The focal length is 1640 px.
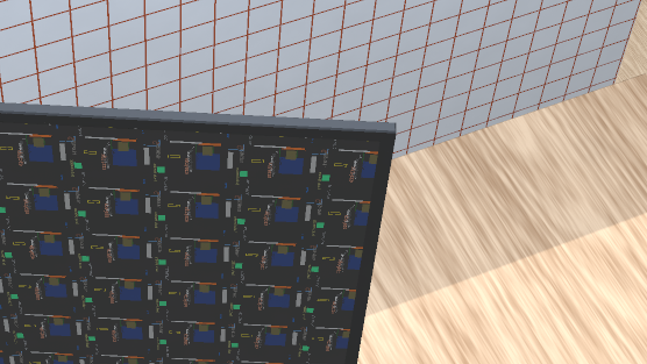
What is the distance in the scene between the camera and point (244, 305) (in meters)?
1.116

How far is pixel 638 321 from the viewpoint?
141.5 cm

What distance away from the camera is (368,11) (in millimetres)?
1553

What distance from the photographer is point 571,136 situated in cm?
153.4

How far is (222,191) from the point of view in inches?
39.84

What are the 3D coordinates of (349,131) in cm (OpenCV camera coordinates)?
(1.5, -2.9, 96.5)

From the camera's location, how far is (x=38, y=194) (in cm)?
101.7

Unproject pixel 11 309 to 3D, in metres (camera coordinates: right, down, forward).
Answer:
(-0.214, 0.088, 1.123)

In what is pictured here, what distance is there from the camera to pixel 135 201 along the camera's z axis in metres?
1.022

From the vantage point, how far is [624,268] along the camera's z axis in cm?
144.8

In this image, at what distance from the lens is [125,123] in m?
0.961
